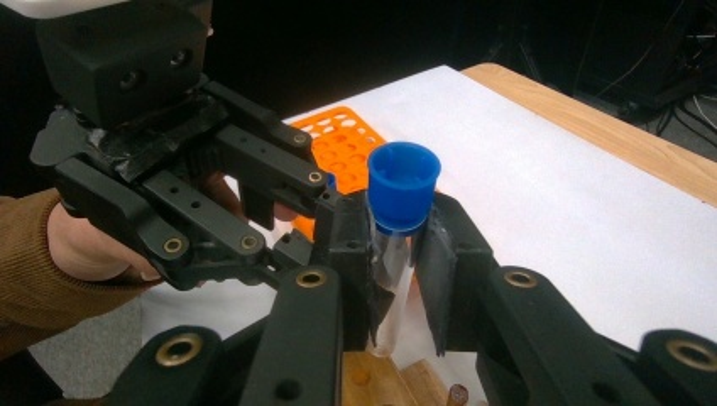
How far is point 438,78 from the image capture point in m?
0.58

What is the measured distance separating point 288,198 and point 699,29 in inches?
70.62

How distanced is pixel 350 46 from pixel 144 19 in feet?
3.44

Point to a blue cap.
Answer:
(403,183)

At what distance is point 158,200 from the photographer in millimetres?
125

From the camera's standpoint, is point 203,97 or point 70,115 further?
point 203,97

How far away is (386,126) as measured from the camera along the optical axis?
49.8cm

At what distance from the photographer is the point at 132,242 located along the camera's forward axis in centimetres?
12.4

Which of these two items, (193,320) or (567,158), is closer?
(193,320)

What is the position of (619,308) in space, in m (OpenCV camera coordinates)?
(0.197, 0.080, 0.275)

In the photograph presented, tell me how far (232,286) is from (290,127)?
221 mm

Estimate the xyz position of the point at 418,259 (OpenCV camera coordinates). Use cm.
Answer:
(1.5, 1.4, 9.1)

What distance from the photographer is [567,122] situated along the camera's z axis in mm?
486

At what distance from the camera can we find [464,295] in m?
0.07

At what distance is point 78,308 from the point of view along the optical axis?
0.22m

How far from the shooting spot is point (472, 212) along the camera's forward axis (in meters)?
0.36

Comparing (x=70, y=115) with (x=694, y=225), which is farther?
(x=694, y=225)

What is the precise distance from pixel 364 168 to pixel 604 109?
1.49m
